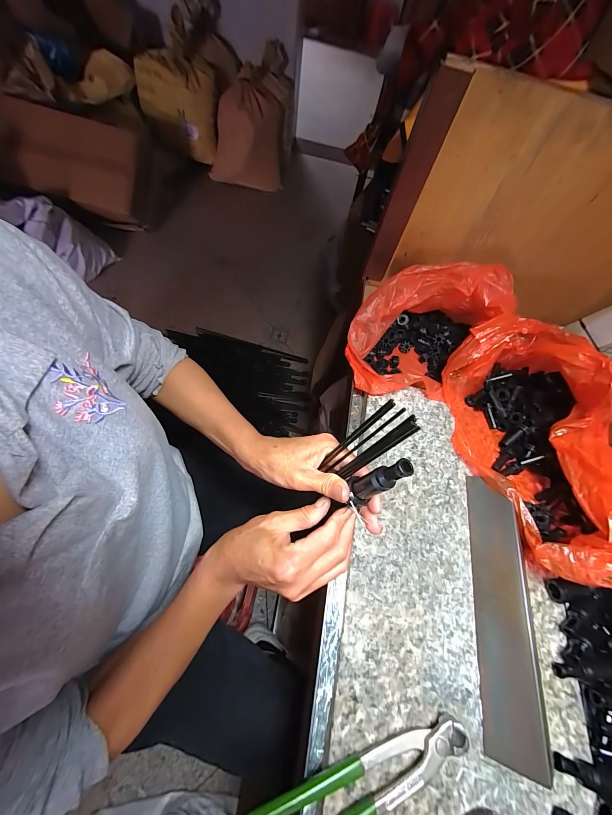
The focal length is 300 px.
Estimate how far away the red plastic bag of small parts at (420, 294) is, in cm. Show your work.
Endpoints: (478, 264), (367, 394)
True size: about 26.5 cm
Size in the image = sqrt((478 - 367)^2 + (394 - 264)^2) = 171 px
Depth = focal length * true size / size in the image = 300 * 26.5 / 171 = 46.5 cm
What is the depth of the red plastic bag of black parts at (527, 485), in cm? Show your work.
Endpoints: (534, 319), (534, 570)
True size: about 32.9 cm
Size in the image = 570 - 319 = 251 px
Depth = focal length * true size / size in the image = 300 * 32.9 / 251 = 39.3 cm
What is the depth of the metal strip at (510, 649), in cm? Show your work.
Endpoints: (488, 486), (520, 773)
True size: about 31.9 cm
Size in the image = sqrt((520 - 488)^2 + (773 - 486)^2) = 289 px
Depth = focal length * true size / size in the image = 300 * 31.9 / 289 = 33.1 cm
